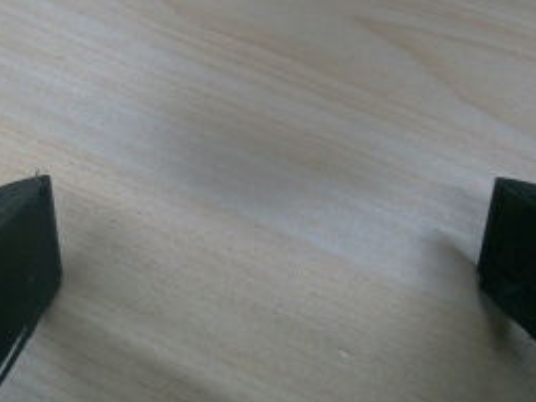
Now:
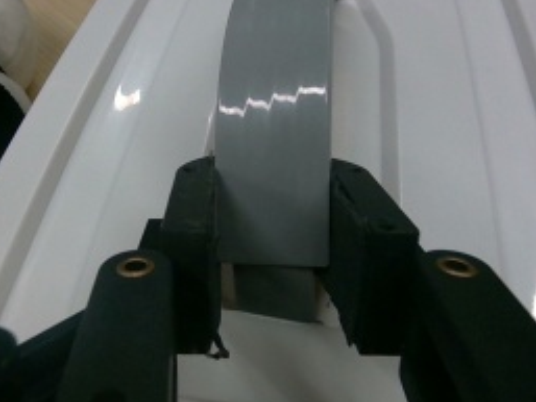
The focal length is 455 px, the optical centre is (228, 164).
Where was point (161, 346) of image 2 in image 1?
on the gripper
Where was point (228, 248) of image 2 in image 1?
moved
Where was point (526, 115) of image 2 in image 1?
out of view
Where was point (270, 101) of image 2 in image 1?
out of view
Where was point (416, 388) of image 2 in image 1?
on the gripper
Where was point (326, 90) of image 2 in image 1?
out of view
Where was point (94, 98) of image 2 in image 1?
out of view
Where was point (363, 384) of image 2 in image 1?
out of view
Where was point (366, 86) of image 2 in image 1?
out of view
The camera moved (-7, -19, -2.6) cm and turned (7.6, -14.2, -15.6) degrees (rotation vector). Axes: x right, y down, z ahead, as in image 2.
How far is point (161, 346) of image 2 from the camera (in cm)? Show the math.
In image 1: it moves with the camera, so can't triangulate
Depth by eye ≈ 5.4 cm
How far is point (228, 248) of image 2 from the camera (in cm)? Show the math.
In image 1: it moved, so can't triangulate
Depth by eye ≈ 10.0 cm
